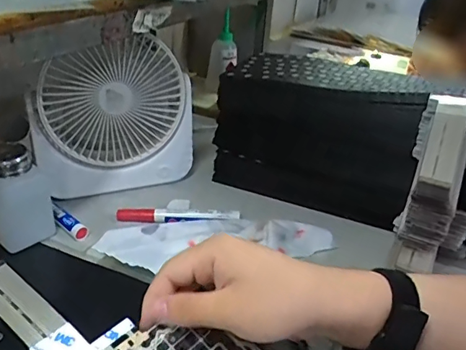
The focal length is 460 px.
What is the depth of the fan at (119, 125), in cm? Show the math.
Edge pixels: (30, 129), (191, 102)
True size ≈ 19.2 cm
Apparent size = sqrt((191 - 30)^2 + (129 - 102)^2) = 163 px
Distance = focal length * true size / apparent size = 460 * 19.2 / 163 = 54.2 cm
